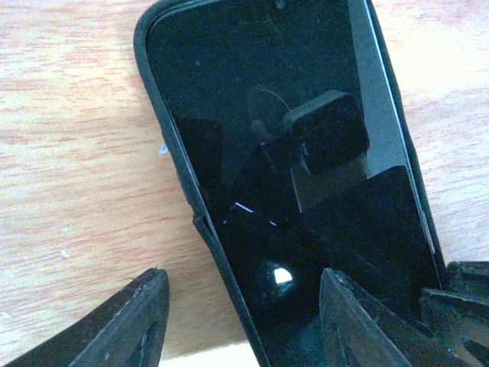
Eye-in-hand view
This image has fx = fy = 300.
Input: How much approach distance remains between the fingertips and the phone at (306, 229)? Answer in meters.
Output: 0.011 meters.
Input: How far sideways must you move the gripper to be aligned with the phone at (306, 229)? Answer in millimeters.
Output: 20 millimeters right.
